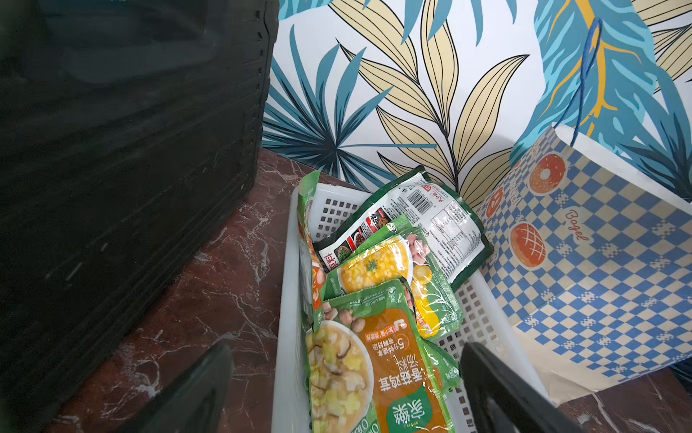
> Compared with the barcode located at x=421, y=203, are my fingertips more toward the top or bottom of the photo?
The fingertips are nearer the bottom of the photo than the barcode located at x=421, y=203.
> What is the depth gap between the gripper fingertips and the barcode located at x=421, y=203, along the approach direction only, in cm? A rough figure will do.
The barcode located at x=421, y=203: 25 cm.
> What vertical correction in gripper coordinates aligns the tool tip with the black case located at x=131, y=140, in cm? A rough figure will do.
Shift 6 cm up.
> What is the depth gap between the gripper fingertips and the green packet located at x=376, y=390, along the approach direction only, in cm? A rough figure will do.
The green packet located at x=376, y=390: 8 cm.
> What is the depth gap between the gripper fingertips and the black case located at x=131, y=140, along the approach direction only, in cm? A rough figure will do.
The black case located at x=131, y=140: 10 cm.
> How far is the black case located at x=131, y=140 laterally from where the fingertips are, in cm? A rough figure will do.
Maybe 14 cm to the left.
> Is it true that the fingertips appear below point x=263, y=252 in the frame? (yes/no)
Yes.
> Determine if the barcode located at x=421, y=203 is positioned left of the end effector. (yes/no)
no
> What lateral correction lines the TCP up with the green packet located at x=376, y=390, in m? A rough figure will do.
It's 0.03 m to the right.
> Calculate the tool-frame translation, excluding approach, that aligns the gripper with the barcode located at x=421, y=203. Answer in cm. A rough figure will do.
You'd move 11 cm to the right and 5 cm down.
